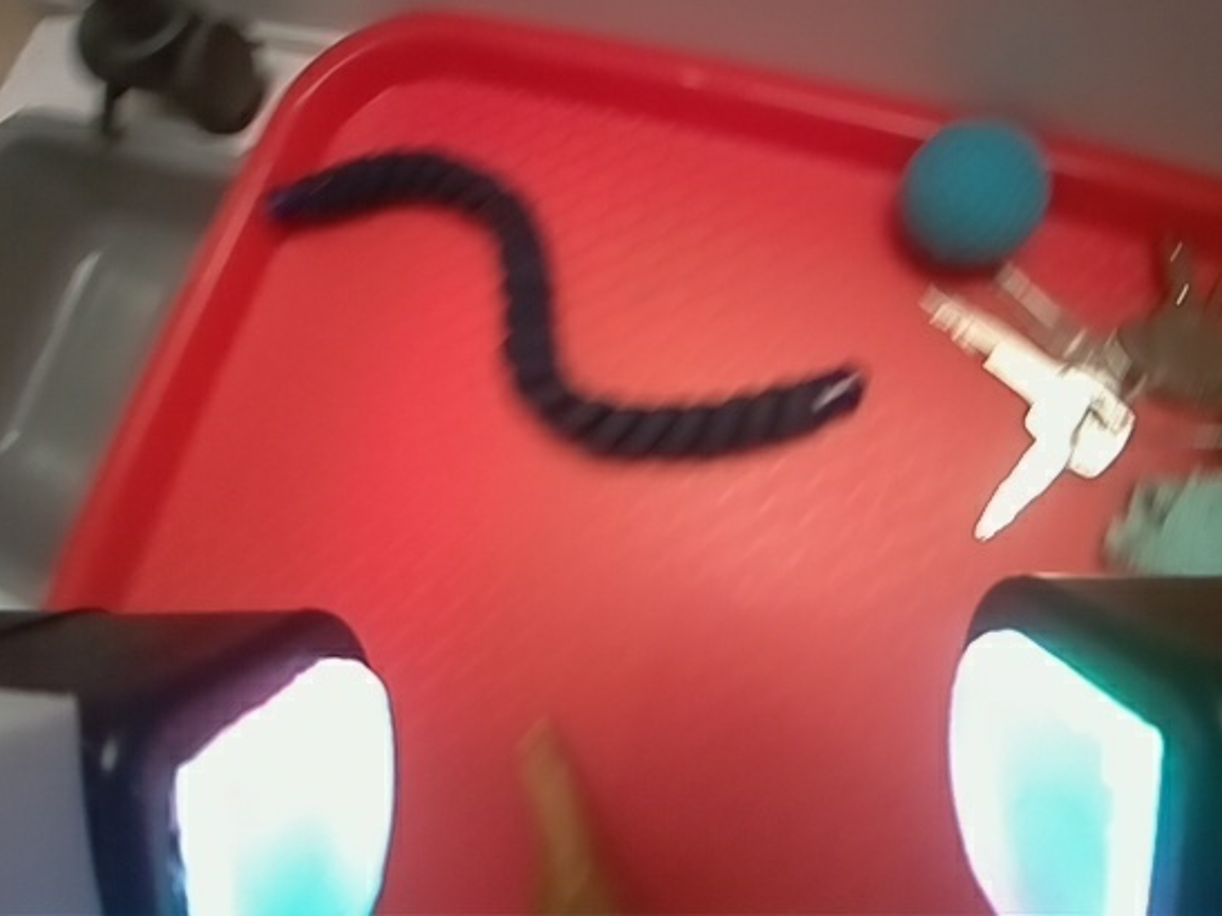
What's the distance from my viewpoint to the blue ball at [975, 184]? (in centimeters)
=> 19.8
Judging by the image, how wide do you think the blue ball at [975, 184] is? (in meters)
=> 0.040
